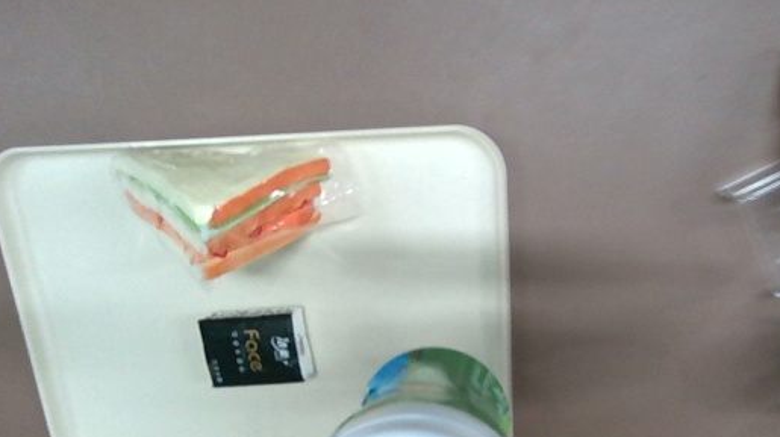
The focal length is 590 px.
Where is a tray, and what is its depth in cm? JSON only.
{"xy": [406, 275], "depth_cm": 42.6}
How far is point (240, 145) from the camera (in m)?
0.413
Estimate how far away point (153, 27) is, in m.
0.398
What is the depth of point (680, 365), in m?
0.428
